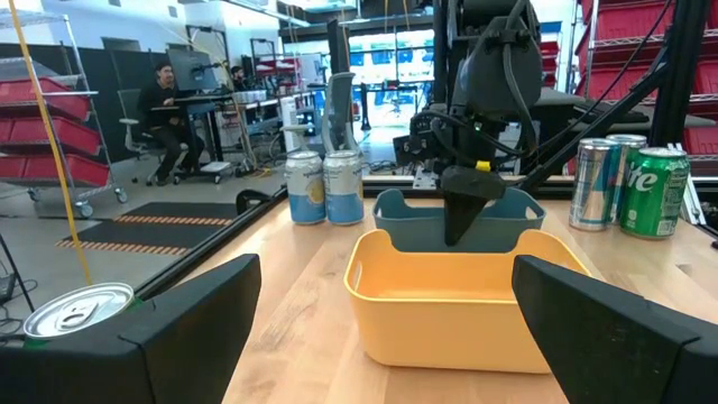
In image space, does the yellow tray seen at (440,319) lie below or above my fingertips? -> below
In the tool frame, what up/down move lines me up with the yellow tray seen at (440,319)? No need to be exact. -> down by 13cm
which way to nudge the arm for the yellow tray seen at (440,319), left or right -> right
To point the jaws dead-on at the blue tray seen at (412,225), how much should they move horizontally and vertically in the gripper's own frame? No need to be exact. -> right by 5cm, down by 11cm
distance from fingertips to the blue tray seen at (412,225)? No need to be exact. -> 32cm
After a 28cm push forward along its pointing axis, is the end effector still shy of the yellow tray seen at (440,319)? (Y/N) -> N
